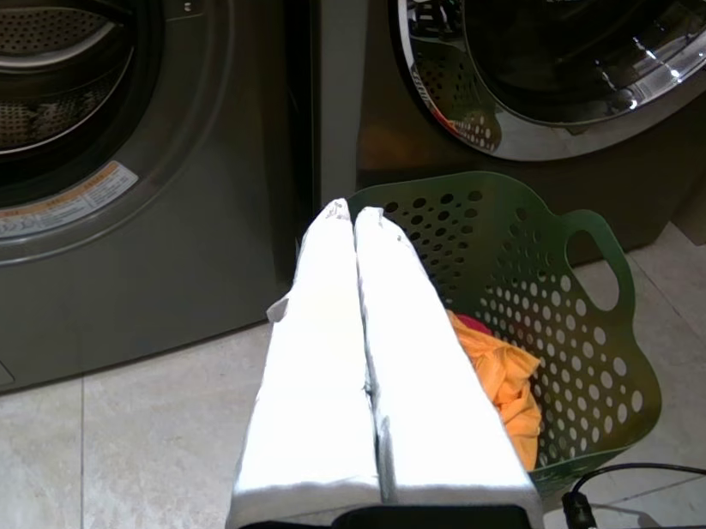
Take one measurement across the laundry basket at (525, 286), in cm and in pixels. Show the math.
Real span ~ 38.7 cm
Opposite edges: (450, 175), (632, 444)
Apparent span = sqrt((632 - 450)**2 + (444 - 175)**2) = 325 px
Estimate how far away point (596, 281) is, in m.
1.021
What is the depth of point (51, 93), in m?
1.029
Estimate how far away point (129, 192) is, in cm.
69.8
